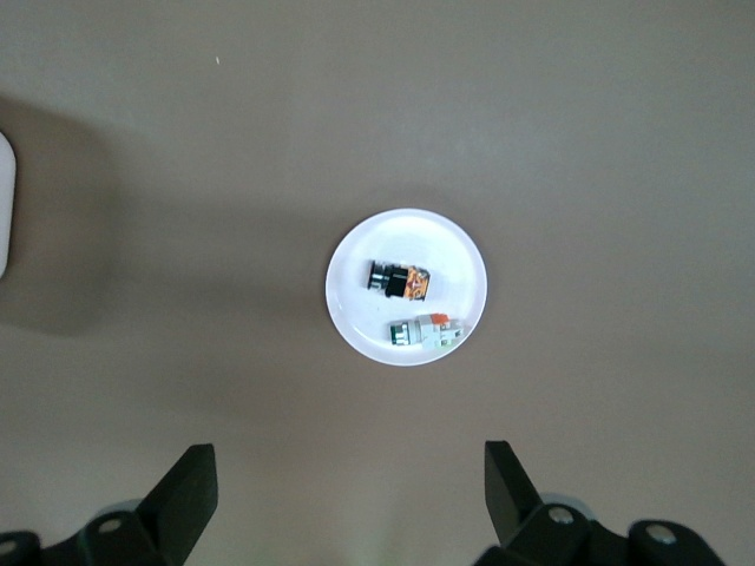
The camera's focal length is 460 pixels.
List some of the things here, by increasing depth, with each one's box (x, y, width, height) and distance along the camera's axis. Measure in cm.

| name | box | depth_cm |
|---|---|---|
| white plastic object | [0, 133, 15, 144] | 49.0 |
| white plastic object | [390, 314, 75, 35] | 51.9 |
| white plate | [326, 209, 161, 157] | 52.2 |

